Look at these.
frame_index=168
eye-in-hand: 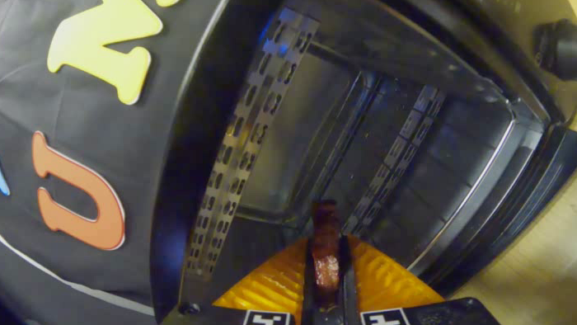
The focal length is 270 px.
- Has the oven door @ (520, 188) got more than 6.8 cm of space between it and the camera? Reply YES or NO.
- YES
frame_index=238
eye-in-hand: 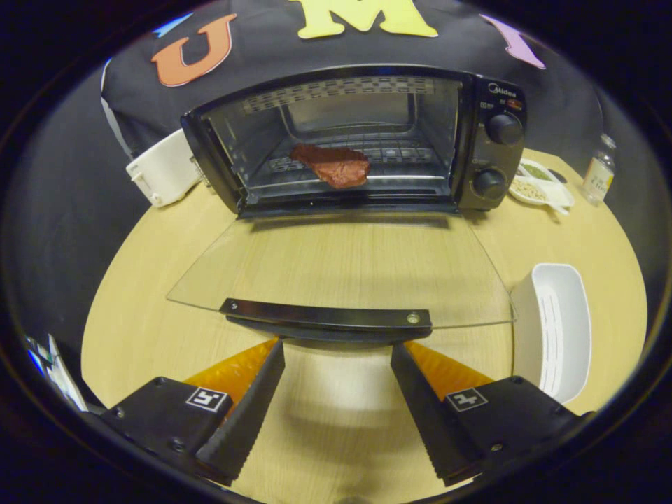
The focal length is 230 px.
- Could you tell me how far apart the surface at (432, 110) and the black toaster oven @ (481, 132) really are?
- As the crow flies, the surface at (432, 110) to the black toaster oven @ (481, 132) is 11.8 cm.
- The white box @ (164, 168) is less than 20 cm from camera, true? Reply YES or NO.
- NO
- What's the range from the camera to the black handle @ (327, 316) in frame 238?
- The black handle @ (327, 316) in frame 238 has a depth from the camera of 14.6 cm.
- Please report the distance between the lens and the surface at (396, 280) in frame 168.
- Measured from the camera, the surface at (396, 280) in frame 168 is 9.1 cm away.
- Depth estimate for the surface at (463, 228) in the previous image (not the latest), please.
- The camera is separated from the surface at (463, 228) in the previous image (not the latest) by 13.7 cm.
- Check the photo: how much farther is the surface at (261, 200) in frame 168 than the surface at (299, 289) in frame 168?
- The difference in camera distance, the surface at (261, 200) in frame 168 minus the surface at (299, 289) in frame 168, is 24.5 cm.
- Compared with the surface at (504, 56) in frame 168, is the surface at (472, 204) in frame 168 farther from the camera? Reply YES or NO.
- YES
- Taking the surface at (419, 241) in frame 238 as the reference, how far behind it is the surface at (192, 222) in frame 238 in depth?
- The extra depth of the surface at (192, 222) in frame 238 over the surface at (419, 241) in frame 238 is 11.2 cm.
